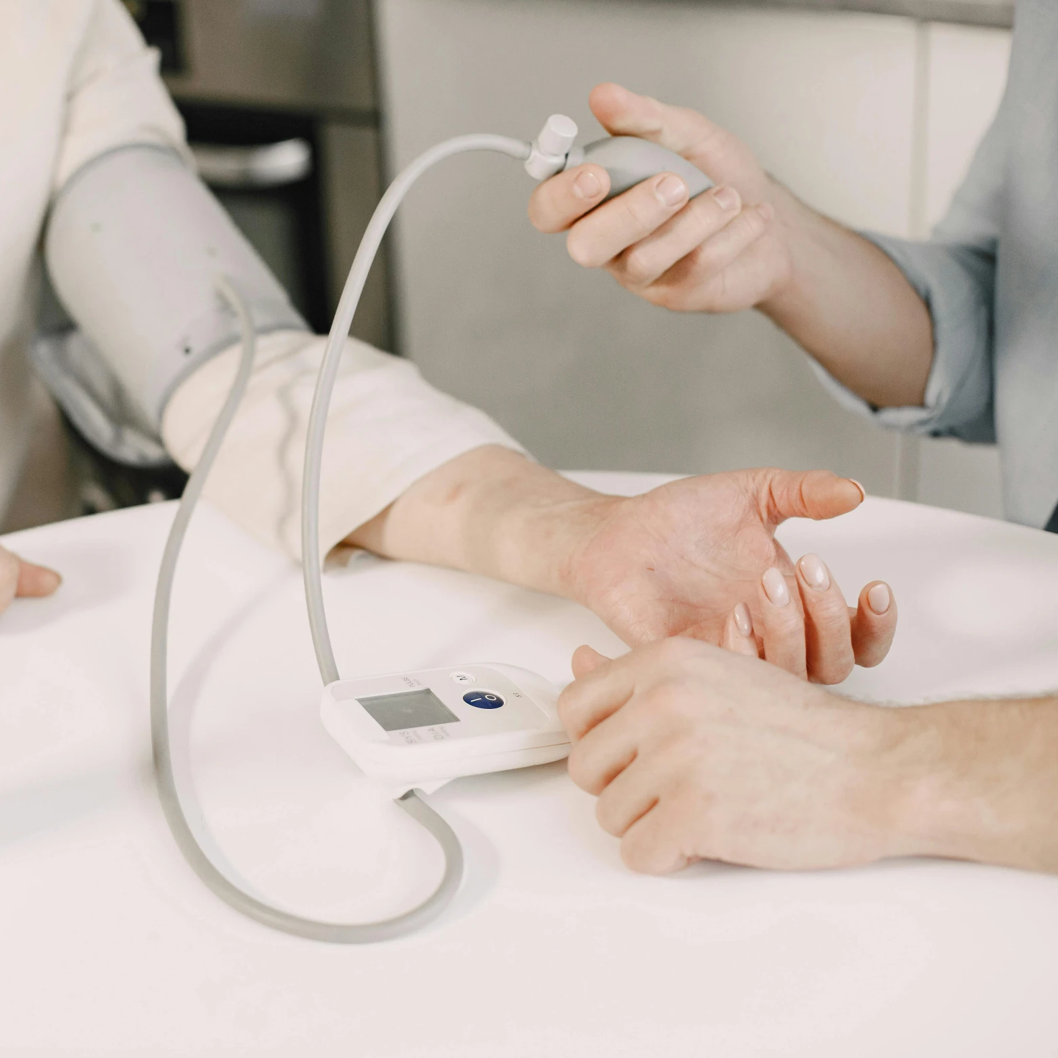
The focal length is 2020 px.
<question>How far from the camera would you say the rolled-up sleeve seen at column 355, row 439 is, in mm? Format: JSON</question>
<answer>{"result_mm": 1167}</answer>
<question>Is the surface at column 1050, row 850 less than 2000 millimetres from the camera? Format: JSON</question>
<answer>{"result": true}</answer>
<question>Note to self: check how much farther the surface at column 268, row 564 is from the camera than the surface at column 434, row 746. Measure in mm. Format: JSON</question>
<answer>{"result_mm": 255}</answer>
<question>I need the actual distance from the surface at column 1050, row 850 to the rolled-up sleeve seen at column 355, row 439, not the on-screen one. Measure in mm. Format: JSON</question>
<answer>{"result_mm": 489}</answer>
